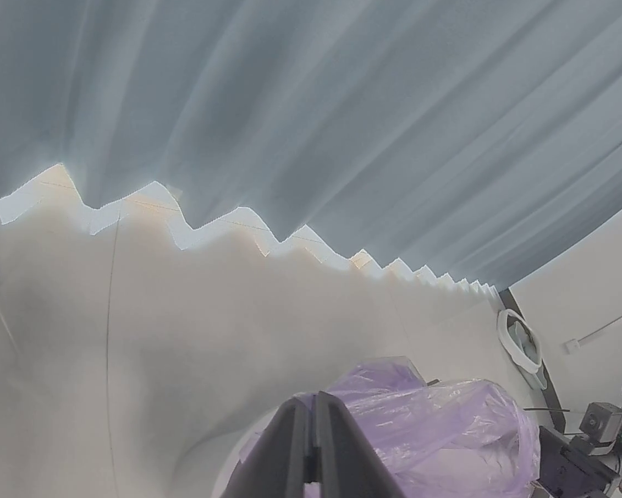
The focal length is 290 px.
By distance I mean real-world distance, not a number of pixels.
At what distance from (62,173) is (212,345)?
416 mm

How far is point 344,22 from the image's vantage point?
0.879 feet

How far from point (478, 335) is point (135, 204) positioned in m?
1.422

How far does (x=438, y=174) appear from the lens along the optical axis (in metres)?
0.581

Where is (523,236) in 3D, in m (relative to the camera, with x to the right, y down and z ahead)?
(0.875, -0.052, 1.009)

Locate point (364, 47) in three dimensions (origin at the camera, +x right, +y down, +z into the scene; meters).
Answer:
(0.079, -0.295, 0.361)

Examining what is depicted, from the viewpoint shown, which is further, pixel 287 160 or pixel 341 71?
pixel 287 160

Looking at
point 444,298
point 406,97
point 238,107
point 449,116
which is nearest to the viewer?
point 238,107

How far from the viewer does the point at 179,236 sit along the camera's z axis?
523 mm

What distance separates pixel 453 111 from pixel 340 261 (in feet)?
1.592

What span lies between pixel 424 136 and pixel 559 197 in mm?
713

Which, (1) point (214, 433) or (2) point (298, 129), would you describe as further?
(2) point (298, 129)

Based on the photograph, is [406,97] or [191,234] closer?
[406,97]

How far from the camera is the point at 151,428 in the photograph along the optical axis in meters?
0.316

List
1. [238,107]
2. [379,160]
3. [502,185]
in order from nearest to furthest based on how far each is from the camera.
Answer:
[238,107], [379,160], [502,185]

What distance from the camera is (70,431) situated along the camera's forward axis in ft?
0.800

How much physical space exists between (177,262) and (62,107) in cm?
31.4

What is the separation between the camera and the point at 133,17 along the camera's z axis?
196 millimetres

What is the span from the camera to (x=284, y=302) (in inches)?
23.61

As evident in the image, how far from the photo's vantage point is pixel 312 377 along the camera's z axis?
532 mm

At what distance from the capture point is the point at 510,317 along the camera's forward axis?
158.3cm

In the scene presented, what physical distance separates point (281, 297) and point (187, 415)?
305 millimetres

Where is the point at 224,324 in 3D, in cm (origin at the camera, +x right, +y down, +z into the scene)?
(-15.4, 13.4, 48.1)
